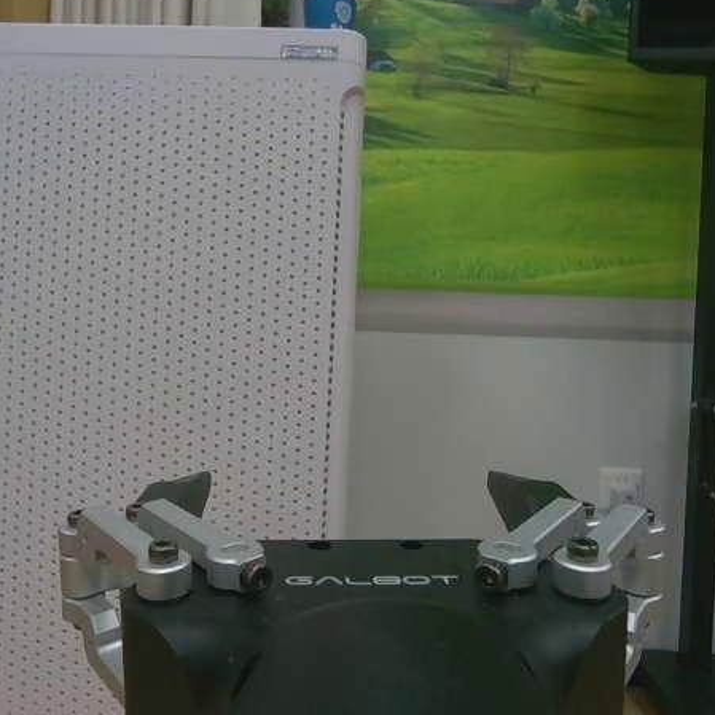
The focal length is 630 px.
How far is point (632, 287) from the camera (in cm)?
124.0
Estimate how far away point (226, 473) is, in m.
0.782
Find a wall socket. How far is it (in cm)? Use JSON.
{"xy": [623, 484], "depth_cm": 123.4}
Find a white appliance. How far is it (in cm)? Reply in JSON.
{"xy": [148, 185], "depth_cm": 78.8}
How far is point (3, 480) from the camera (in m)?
0.799
